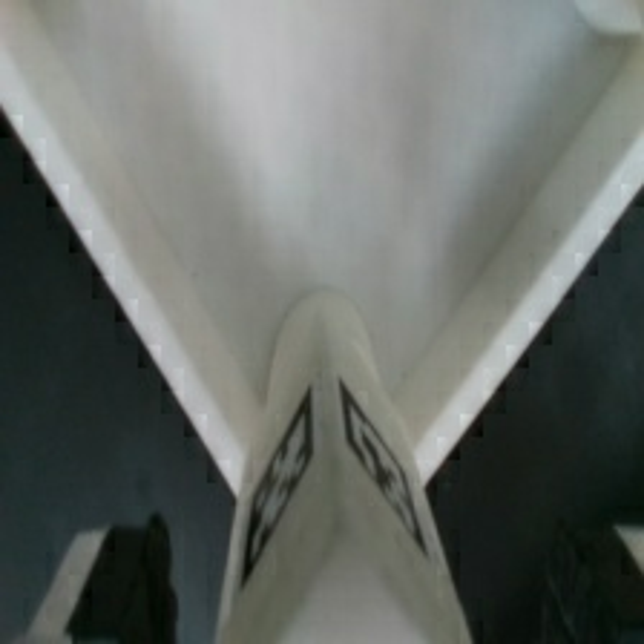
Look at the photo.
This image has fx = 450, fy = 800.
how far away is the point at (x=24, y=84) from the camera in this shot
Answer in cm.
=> The point at (x=24, y=84) sits about 10.5 cm away.
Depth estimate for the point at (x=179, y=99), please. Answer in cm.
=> 13.3 cm, roughly.
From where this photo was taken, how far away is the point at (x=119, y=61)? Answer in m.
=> 0.130 m.
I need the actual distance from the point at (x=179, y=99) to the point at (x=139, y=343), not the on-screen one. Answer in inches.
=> approx 1.8 in
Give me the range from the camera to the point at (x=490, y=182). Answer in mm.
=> Depth: 141 mm.
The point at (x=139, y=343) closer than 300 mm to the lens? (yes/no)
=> Yes.
